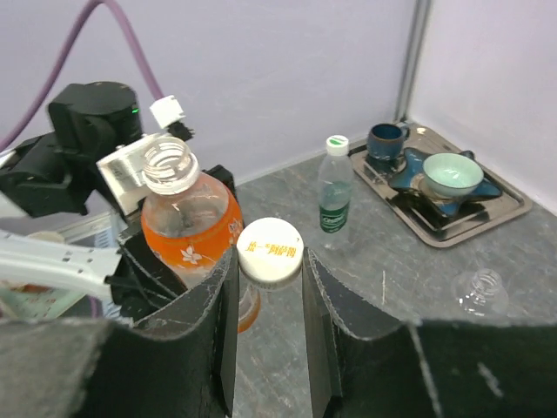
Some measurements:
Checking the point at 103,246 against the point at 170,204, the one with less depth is the point at 170,204.
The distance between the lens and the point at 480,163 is 79.3 centimetres.
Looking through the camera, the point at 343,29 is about 74.2 centimetres away.
